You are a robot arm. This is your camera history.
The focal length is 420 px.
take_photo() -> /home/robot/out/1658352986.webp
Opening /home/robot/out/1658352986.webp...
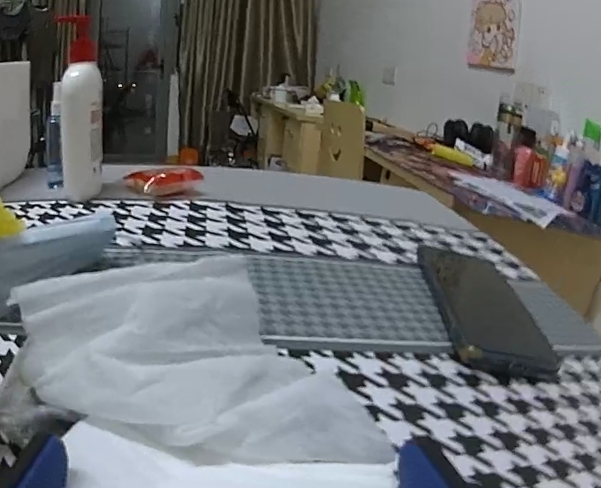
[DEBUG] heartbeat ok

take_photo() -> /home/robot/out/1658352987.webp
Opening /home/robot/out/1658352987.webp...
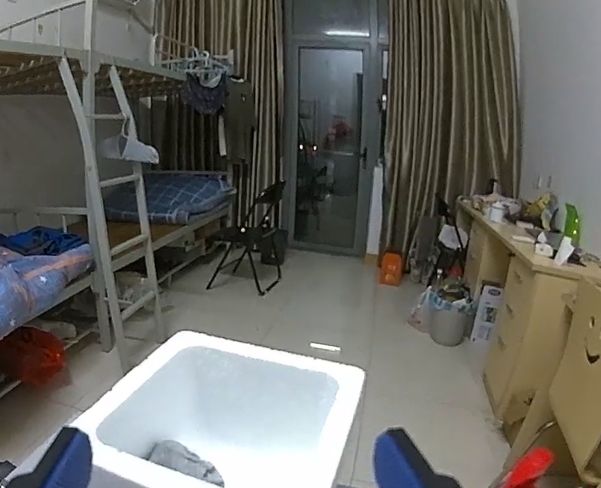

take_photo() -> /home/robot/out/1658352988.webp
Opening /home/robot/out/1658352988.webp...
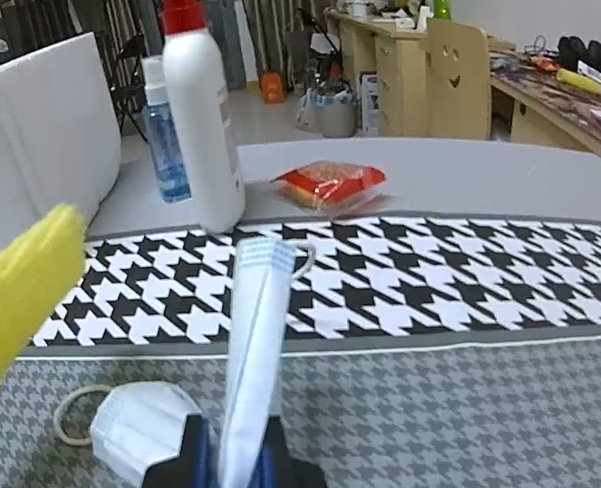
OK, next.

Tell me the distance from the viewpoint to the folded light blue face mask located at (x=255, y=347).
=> 11.3 centimeters
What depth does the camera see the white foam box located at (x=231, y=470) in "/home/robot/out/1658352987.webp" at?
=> 33.9 centimeters
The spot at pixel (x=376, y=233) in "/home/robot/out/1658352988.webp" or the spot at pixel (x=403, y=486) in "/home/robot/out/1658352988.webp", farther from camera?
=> The spot at pixel (x=376, y=233) in "/home/robot/out/1658352988.webp"
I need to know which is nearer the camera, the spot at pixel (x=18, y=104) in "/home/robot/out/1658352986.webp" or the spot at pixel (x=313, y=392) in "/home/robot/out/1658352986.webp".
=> The spot at pixel (x=313, y=392) in "/home/robot/out/1658352986.webp"
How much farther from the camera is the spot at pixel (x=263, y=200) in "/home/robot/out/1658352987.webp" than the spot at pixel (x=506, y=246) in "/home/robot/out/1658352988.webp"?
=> 236.7 centimeters
